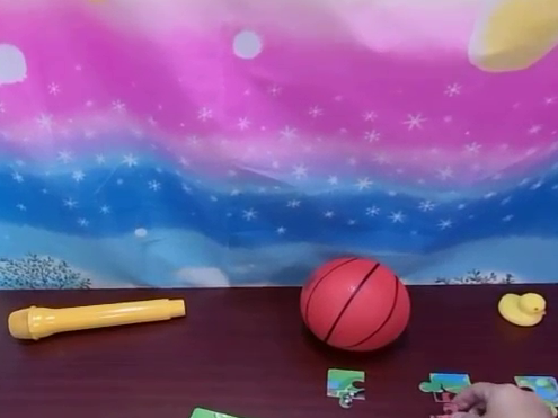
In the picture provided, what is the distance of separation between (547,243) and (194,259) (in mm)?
460

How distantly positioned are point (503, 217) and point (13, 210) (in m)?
0.609

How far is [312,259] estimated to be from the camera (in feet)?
2.337

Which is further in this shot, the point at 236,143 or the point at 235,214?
the point at 235,214

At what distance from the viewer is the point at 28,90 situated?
53.8cm

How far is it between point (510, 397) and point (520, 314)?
226 millimetres

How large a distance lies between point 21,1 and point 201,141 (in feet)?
0.712

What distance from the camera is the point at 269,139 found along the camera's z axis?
0.577m

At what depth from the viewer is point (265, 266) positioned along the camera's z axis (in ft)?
2.366

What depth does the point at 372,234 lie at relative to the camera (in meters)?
0.682

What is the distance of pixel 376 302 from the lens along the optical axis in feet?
1.949

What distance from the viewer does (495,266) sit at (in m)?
0.764

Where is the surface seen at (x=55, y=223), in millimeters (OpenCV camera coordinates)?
(-283, 18, 649)

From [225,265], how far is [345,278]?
176 millimetres

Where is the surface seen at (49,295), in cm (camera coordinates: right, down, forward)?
(-34.6, 14.3, 75.3)

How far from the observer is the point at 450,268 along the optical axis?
762mm

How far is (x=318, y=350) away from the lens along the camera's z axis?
0.655 metres

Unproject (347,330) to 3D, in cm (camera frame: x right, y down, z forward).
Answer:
(7.7, 15.0, 58.9)

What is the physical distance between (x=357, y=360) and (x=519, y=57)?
38.3 centimetres
